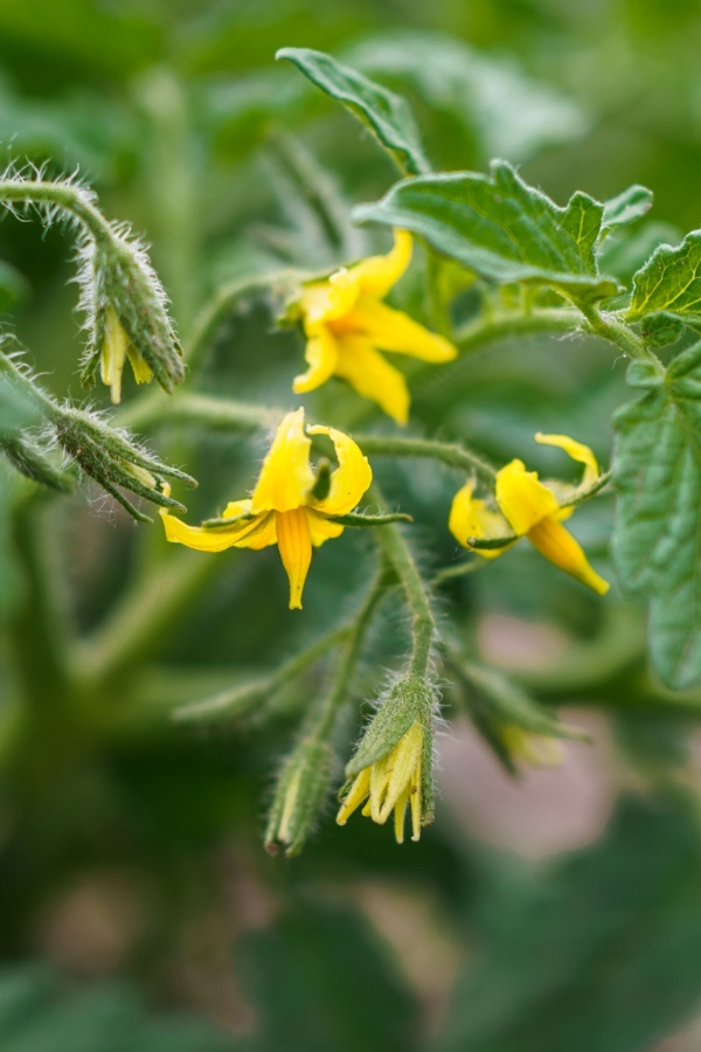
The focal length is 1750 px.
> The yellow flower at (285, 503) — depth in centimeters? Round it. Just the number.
16
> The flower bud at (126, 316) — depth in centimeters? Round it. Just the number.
16
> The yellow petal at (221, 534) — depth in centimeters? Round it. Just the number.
16
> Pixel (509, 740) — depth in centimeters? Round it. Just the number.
20
